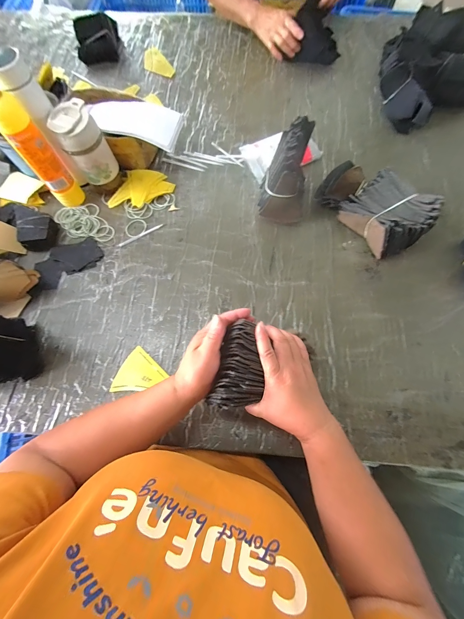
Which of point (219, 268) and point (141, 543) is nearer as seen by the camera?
point (141, 543)

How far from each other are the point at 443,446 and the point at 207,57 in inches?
42.33

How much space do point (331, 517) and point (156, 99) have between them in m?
0.96

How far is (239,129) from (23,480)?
780 mm

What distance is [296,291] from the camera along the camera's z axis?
0.50 m

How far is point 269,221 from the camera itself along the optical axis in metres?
0.56

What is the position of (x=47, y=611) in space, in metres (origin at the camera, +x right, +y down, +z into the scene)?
(-0.107, 0.175, 0.148)

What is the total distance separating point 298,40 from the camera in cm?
65.7

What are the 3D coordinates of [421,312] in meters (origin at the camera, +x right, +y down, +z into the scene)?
(0.356, 0.006, 0.480)

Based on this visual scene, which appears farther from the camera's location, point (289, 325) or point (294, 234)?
point (294, 234)

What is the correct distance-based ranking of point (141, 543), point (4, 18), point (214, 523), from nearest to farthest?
1. point (141, 543)
2. point (214, 523)
3. point (4, 18)

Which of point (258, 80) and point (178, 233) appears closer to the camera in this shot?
point (178, 233)

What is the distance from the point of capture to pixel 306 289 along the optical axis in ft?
1.65

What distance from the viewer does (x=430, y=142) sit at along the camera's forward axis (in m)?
0.60

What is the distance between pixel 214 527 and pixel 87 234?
56.9cm

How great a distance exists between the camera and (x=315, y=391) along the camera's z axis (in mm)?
350

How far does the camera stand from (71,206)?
576mm

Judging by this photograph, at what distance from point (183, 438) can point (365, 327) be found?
1.230 ft

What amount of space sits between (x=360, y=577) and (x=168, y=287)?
1.591 ft

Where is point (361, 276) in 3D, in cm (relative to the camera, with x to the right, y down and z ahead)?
(25.9, -6.6, 51.1)

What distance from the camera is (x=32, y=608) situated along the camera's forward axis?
14.6 cm

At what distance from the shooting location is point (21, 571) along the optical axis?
16.3cm

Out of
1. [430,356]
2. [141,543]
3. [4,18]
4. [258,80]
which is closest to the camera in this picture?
[141,543]
